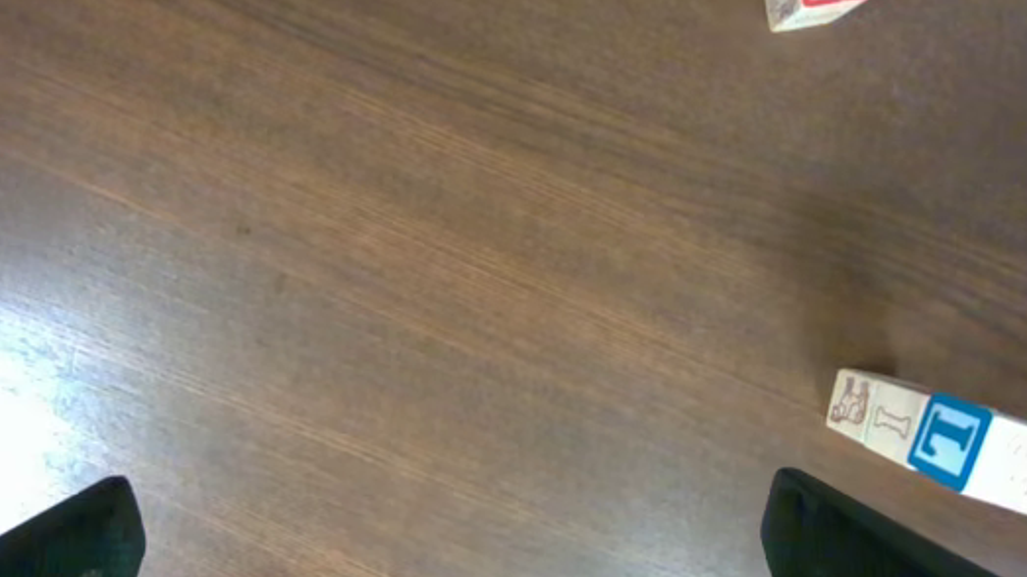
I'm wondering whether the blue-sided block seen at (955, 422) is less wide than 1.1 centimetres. nope
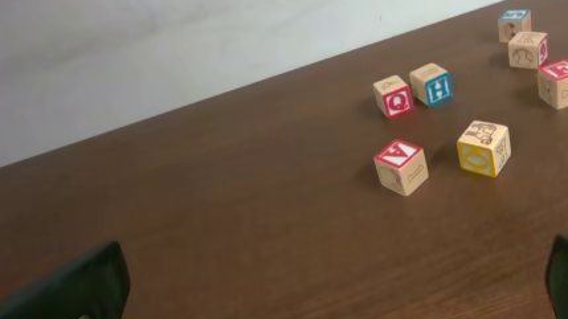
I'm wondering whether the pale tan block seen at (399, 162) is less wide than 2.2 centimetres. nope
